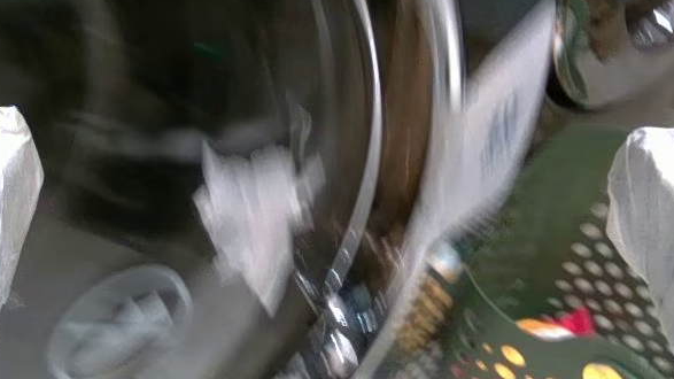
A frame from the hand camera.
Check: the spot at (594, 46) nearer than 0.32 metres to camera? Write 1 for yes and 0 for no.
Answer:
0
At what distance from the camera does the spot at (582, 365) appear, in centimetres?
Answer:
49.9
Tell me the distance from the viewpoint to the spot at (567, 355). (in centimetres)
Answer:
50.3
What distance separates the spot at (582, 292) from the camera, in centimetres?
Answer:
78.7
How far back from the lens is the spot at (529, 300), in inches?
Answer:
32.7
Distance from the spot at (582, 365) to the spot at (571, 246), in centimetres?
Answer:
28.5
